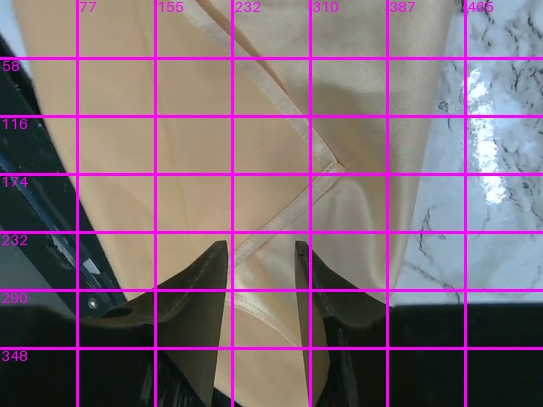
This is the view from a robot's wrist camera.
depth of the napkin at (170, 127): 19 centimetres
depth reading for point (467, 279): 18 centimetres
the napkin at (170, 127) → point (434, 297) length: 18 centimetres
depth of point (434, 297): 19 centimetres
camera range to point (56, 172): 24 centimetres
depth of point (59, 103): 19 centimetres
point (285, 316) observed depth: 23 centimetres
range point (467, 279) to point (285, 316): 11 centimetres
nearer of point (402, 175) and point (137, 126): point (402, 175)
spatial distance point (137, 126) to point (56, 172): 10 centimetres
